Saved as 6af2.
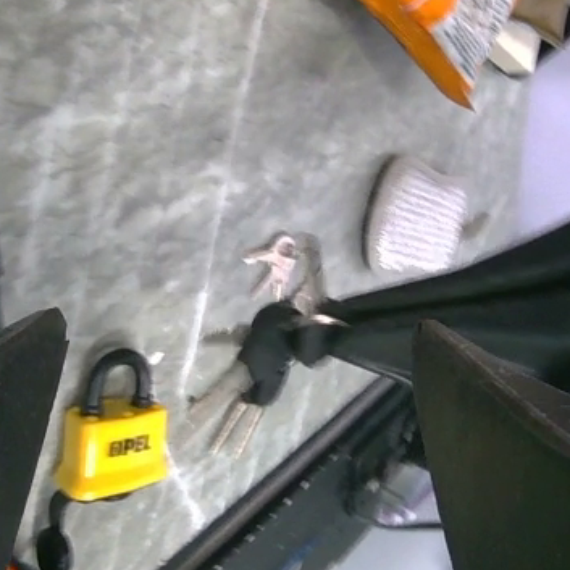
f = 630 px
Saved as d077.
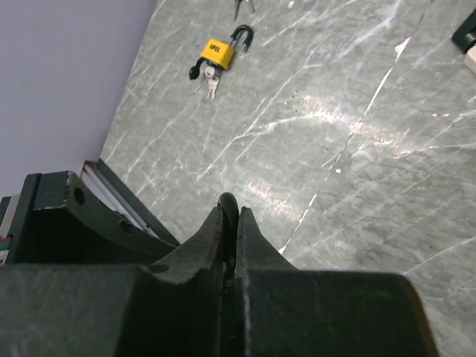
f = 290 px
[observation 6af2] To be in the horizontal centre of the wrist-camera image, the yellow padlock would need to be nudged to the right.
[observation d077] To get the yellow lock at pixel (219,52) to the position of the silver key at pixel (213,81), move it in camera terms 1.2 centimeters to the left, 3.6 centimeters down and 3.5 centimeters forward.
